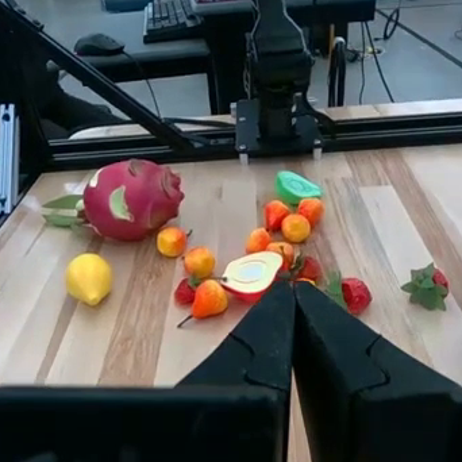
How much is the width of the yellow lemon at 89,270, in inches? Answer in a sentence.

For the yellow lemon at 89,270, the width is 1.6in.

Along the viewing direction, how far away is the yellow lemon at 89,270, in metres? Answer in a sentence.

The camera sees the yellow lemon at 89,270 at a depth of 0.408m.

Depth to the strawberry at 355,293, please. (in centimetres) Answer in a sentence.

The camera sees the strawberry at 355,293 at a depth of 37.8cm.

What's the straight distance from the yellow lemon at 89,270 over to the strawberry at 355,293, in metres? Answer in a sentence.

The vector from the yellow lemon at 89,270 to the strawberry at 355,293 has a length of 0.242m.

